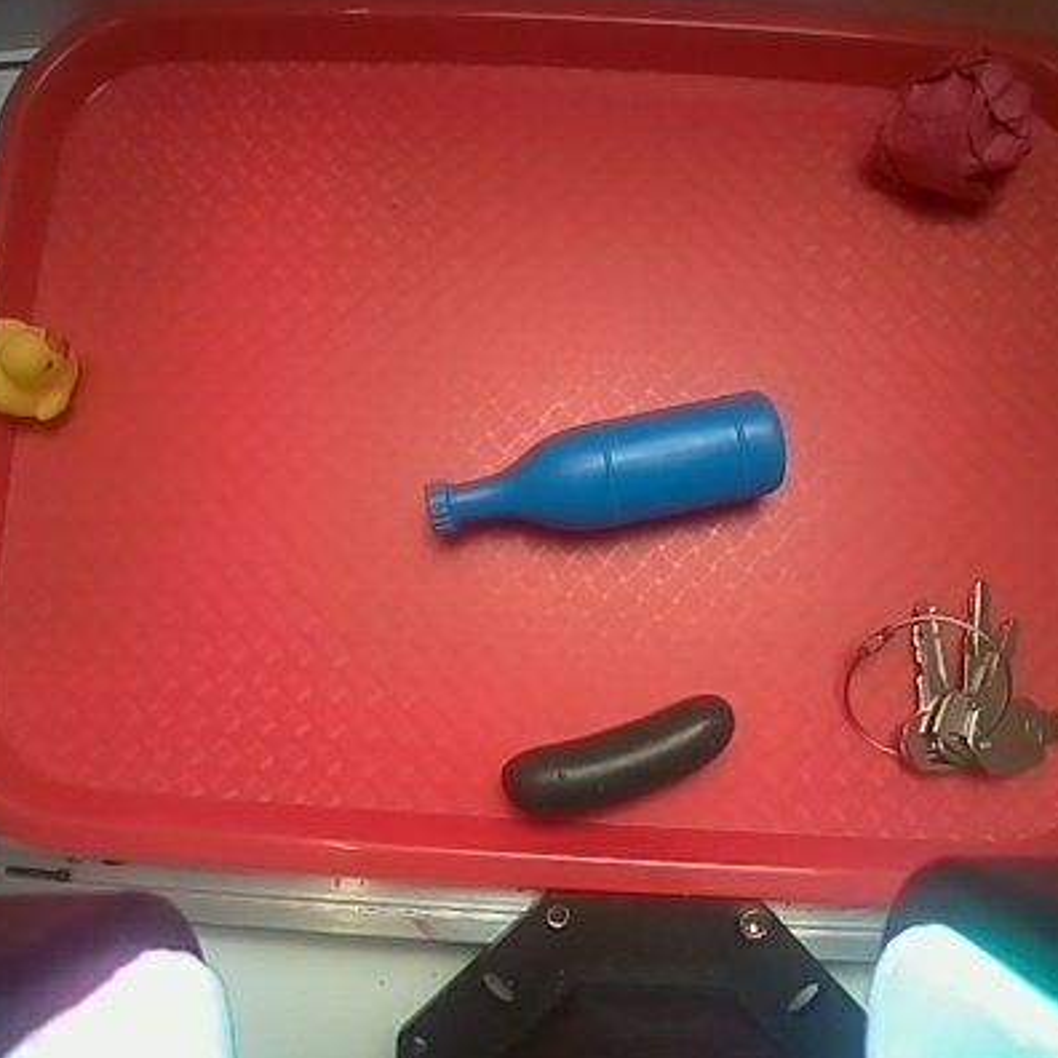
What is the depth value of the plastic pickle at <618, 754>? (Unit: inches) 10.6 in
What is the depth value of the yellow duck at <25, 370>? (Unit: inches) 11.2 in
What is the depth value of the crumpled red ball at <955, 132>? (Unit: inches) 11.0 in
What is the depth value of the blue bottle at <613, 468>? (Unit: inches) 10.8 in
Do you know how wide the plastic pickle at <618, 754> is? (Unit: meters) 0.021 m
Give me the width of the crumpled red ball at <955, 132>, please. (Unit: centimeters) 5.1 cm
